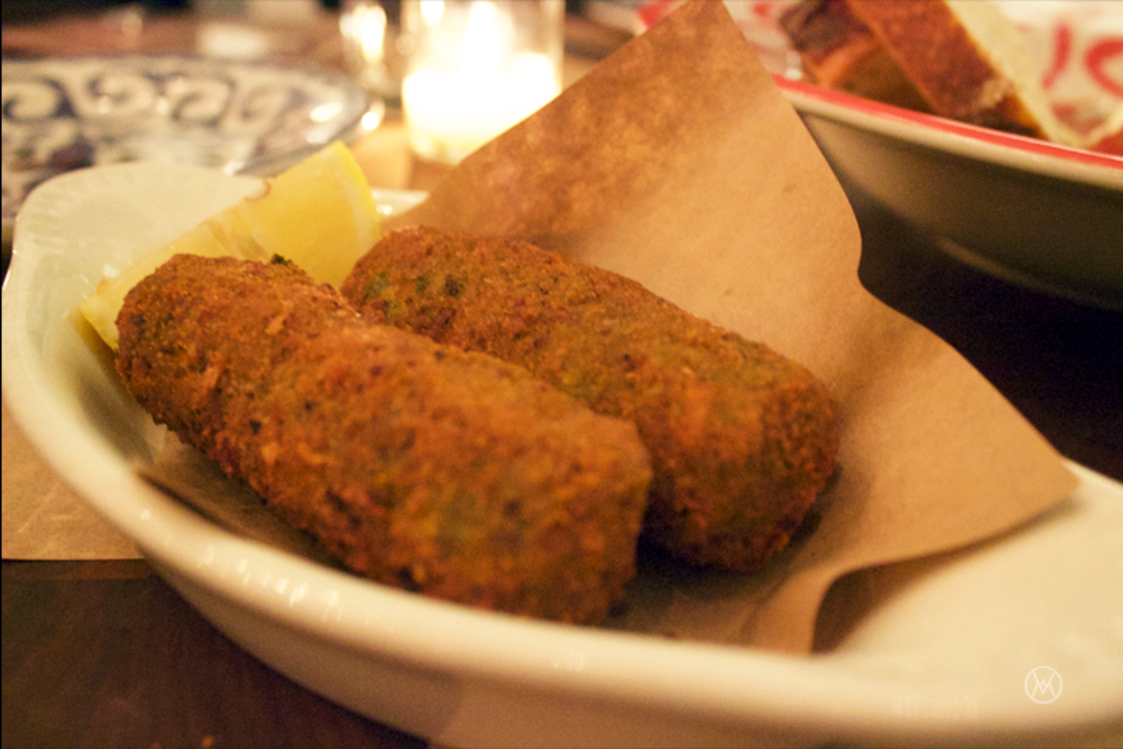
- I'm wondering whether the fried croquette located at column 389, row 442 is less wide than 6 cm. True or false?
- True.
- distance from camera to the lemon wedge?
- Looks like 17.5 cm.
